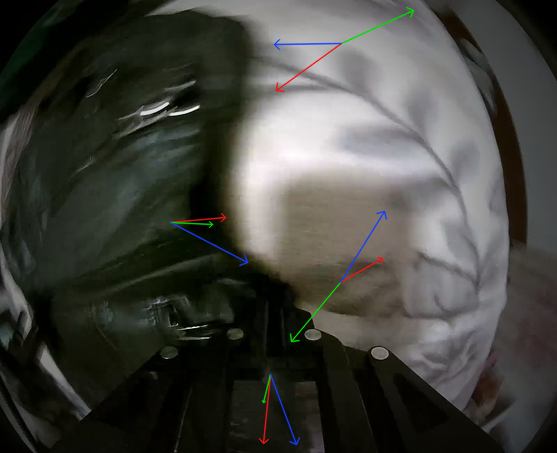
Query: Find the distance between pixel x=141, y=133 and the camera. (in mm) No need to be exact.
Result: roughly 131mm
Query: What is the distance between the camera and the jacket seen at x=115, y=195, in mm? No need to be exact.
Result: roughly 133mm
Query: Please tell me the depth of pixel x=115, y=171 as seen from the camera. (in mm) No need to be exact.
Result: roughly 131mm
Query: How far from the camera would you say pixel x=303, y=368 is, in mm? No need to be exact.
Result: roughly 66mm
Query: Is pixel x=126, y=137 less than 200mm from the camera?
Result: yes
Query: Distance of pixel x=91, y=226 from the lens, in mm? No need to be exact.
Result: roughly 130mm
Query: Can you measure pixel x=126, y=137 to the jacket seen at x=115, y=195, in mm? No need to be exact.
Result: roughly 48mm
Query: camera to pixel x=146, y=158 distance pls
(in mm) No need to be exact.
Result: roughly 135mm
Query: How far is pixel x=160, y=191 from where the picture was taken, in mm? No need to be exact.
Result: roughly 142mm
